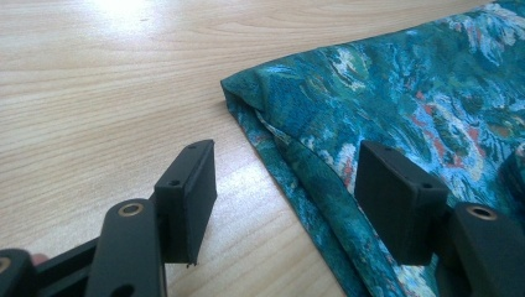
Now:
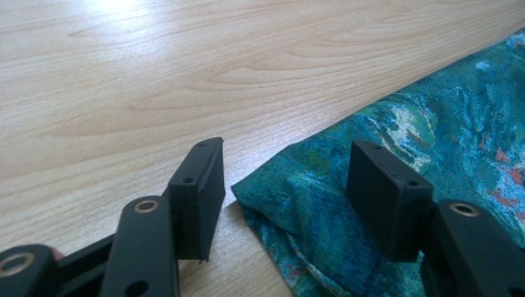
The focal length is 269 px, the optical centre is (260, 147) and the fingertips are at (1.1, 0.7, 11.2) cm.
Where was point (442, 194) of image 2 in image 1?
[372, 109]
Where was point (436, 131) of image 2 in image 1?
[370, 69]
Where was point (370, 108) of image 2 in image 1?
[322, 48]
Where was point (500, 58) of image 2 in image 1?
[427, 30]
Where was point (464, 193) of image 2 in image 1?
[388, 111]
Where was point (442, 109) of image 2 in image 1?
[376, 55]
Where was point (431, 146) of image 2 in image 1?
[365, 78]
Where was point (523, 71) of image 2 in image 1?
[442, 39]
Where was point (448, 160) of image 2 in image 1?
[379, 89]
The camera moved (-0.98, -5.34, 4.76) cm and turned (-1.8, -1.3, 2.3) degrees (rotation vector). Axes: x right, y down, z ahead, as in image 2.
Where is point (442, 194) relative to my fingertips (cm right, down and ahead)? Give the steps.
Same point in image 1: (372, 109)
Lens distortion: small
With the camera's turn undone = (372, 109) rotated by (1.8, 1.3, -2.3) degrees = (378, 95)
Disparity in y = 95 - 194 = -99 px
Pixels from centre = 95 - 147 = -52 px
Depth = (focal length * move down - pixels from centre * move ahead) / disparity = (269 * (-5.34) - (-52) * 4.76) / (-99) = (-1436.46 - (-247.52)) / (-99) = -1188.94 / (-99) = 12.0 cm
Right of the camera = (x - centre x) * depth / focal length = (442 - 260) * 12.0 / 269 = 8.1 cm
Down from the camera = (y - centre y) * depth / focal length = (194 - 147) * 12.0 / 269 = 2.1 cm
From the fingertips = (right, down, depth) - fingertips = (8.1, 2.1, 12.0) - (1.1, 0.7, 11.2) = (7.0, 1.4, 0.8) cm
Would closing now pinch that exact spot? no
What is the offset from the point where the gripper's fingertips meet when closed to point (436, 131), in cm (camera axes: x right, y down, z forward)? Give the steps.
Same point in image 1: (370, 69)
Lens distortion: small
With the camera's turn undone = (370, 69) rotated by (1.8, 1.3, -2.3) degrees = (375, 54)
Disparity in y = 54 - 131 = -77 px
Pixels from centre = 54 - 147 = -93 px
Depth = (focal length * move down - pixels from centre * move ahead) / disparity = (269 * (-5.34) - (-93) * 4.76) / (-77) = (-1436.46 - (-442.68)) / (-77) = -993.78 / (-77) = 12.9 cm
Right of the camera = (x - centre x) * depth / focal length = (436 - 260) * 12.9 / 269 = 8.4 cm
Down from the camera = (y - centre y) * depth / focal length = (131 - 147) * 12.9 / 269 = -0.8 cm
From the fingertips = (right, down, depth) - fingertips = (8.4, -0.8, 12.9) - (1.1, 0.7, 11.2) = (7.3, -1.5, 1.7) cm
Would closing now pinch that exact spot? no
